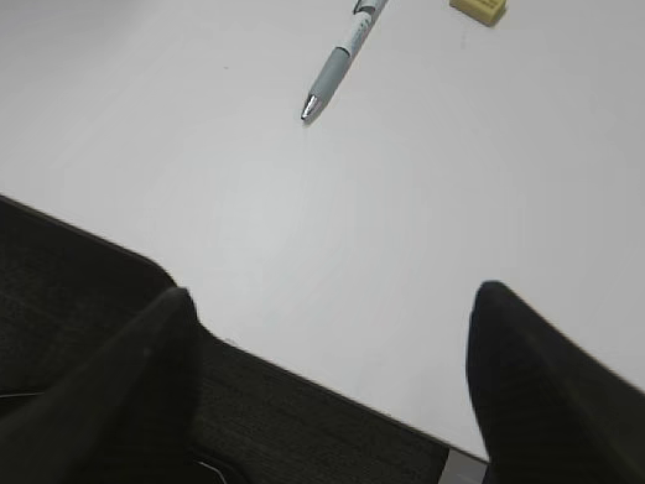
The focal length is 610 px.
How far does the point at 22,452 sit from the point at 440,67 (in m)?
0.35

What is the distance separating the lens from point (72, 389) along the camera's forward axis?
3.34 inches

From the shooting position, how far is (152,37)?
385 mm

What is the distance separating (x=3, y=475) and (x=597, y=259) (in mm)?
321

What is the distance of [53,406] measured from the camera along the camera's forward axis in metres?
0.08

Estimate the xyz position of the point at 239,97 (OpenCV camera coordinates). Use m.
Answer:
(-0.051, -0.088, 0.368)

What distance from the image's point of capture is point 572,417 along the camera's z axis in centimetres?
7.7

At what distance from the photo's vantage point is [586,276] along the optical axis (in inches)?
12.83

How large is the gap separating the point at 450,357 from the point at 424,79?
6.73 inches

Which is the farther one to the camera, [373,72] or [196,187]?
[373,72]

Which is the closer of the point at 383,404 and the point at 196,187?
the point at 383,404

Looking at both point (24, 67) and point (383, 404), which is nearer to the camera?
point (383, 404)

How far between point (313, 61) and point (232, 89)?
0.179 ft

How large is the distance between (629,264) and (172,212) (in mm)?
252

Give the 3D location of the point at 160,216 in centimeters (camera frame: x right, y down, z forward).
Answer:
(-9.0, -1.5, 34.1)

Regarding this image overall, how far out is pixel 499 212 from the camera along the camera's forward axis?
1.114 ft

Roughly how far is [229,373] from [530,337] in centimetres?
94.2

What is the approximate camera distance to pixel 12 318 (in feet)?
3.33

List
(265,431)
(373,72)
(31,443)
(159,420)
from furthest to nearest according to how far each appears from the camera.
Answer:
(265,431) > (373,72) > (159,420) > (31,443)

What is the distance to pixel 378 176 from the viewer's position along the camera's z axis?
0.35 meters

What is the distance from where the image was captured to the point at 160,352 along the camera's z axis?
9.7cm

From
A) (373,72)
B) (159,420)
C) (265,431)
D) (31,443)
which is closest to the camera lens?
(31,443)

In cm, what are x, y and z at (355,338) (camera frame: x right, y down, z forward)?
(1.7, 4.9, 31.5)
